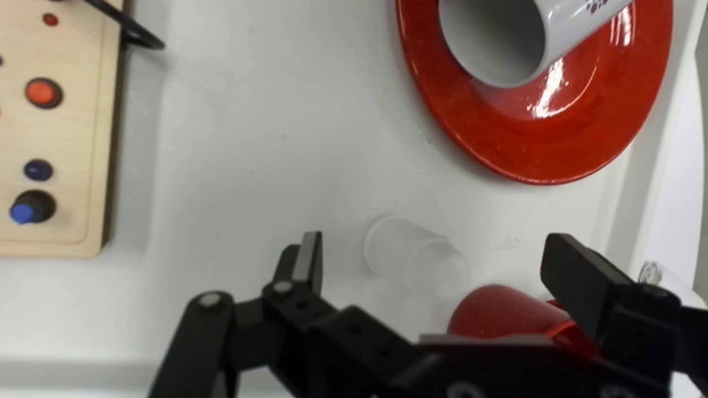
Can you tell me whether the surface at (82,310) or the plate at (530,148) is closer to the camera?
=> the surface at (82,310)
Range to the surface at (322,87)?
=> approx. 10.2 in
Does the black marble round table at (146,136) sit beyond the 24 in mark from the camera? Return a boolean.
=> I can't see the black marble round table here.
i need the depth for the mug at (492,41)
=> approx. 10.9 in
